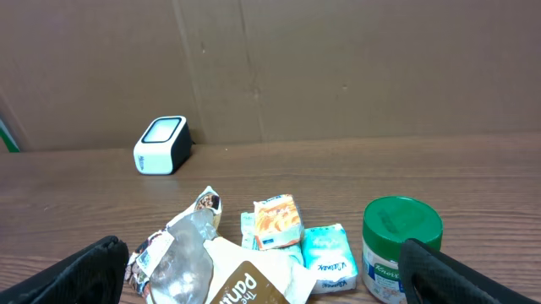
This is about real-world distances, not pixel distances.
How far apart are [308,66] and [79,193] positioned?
1.745ft

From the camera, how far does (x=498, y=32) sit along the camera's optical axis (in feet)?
1.540

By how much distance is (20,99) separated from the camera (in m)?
0.778

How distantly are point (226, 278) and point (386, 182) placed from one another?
1.006 feet

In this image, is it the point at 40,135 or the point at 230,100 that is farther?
the point at 40,135

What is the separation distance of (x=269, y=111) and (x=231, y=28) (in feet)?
0.630

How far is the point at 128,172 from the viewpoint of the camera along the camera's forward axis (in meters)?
0.604

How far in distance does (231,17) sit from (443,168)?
1.582 ft

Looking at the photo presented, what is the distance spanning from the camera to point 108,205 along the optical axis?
49.0 centimetres

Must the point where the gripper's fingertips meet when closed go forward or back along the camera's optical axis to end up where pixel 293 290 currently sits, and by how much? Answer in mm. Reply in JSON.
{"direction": "forward", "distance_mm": 158}

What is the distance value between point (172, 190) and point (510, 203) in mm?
517

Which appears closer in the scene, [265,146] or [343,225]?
[343,225]

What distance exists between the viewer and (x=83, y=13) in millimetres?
617

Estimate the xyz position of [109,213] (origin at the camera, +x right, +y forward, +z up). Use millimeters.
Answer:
(-272, 467, -107)

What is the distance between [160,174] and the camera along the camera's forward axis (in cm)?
57.4

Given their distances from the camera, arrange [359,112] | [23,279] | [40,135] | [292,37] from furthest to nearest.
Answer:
1. [40,135]
2. [359,112]
3. [292,37]
4. [23,279]

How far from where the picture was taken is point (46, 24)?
0.651 metres

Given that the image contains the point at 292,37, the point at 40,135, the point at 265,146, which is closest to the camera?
the point at 292,37

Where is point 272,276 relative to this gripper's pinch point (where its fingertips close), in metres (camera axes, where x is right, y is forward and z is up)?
(0.004, 0.153, -0.079)

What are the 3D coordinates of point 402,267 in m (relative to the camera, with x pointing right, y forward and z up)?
(0.046, 0.093, -0.040)

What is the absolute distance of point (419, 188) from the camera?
1.350ft

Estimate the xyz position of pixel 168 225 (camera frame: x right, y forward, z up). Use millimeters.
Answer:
(-127, 349, -96)

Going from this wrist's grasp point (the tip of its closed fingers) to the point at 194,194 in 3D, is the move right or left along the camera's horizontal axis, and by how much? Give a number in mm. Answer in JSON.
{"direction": "left", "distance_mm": 129}

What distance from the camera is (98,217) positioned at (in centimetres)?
46.1

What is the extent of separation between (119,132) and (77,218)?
33.6cm

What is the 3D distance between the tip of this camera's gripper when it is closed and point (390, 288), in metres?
0.205

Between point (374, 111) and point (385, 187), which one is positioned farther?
point (374, 111)
